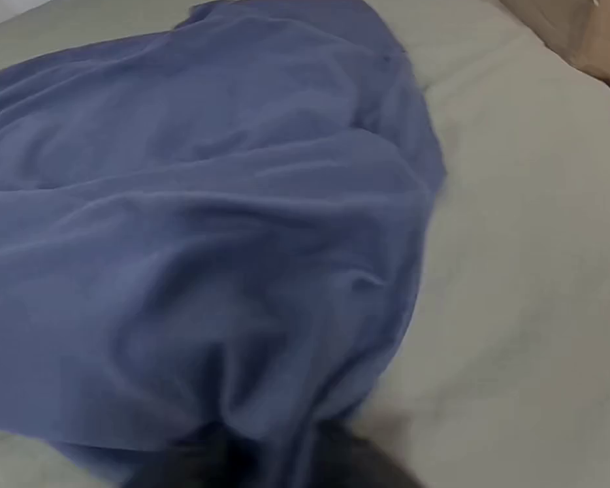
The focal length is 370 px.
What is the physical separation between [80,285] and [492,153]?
22.3 centimetres

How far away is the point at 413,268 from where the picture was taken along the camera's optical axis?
0.143 m

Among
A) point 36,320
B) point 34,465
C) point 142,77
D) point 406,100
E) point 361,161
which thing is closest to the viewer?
point 34,465

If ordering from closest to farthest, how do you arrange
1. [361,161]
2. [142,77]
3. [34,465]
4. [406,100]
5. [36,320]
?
[34,465] → [36,320] → [361,161] → [406,100] → [142,77]

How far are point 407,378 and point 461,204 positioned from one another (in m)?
0.093

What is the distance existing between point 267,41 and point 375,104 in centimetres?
10.6

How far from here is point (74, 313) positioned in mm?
124

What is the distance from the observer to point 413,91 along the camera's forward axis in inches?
8.88

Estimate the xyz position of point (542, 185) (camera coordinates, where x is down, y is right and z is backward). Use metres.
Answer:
(-0.035, 0.135, -0.184)

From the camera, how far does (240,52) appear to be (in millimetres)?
246

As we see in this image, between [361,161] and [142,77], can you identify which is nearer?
[361,161]

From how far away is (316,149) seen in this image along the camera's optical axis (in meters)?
0.174

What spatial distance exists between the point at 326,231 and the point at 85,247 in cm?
10.1

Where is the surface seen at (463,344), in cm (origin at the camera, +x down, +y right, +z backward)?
(3.6, 5.9, -12.7)

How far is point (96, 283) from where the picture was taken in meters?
0.131

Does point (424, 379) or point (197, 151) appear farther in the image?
point (197, 151)

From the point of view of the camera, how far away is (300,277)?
0.135 m

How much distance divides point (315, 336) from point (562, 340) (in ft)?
0.340

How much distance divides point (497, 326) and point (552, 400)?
0.037 m

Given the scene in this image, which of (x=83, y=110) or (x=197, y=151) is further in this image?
(x=83, y=110)

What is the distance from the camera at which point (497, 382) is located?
11.8cm

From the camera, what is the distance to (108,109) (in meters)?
0.222

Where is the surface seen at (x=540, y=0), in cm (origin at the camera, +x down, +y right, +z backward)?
(-32.7, 32.0, -36.7)
